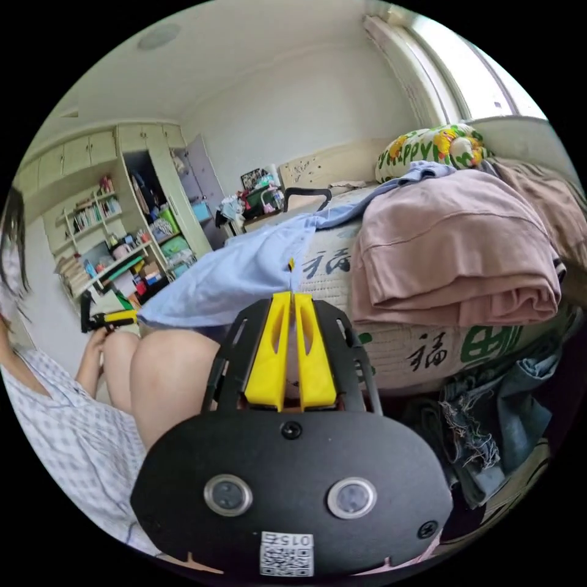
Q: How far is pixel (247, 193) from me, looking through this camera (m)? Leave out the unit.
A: 2.1
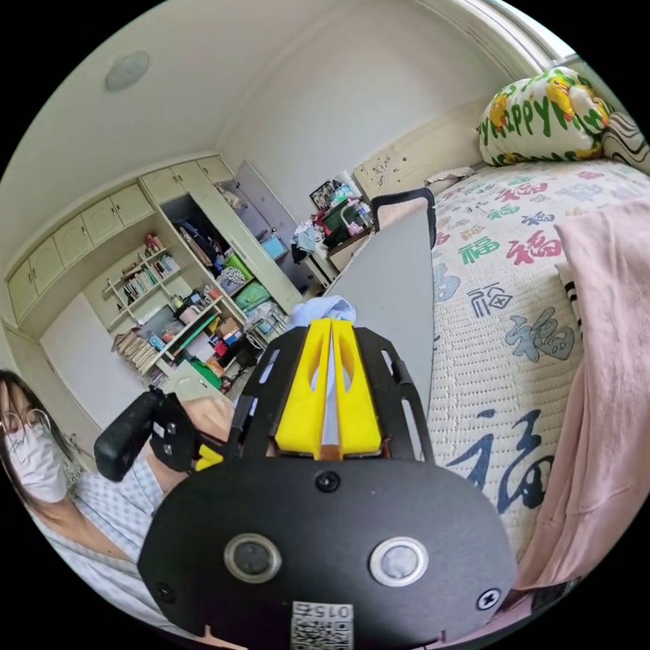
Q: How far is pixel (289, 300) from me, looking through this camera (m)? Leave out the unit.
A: 2.8
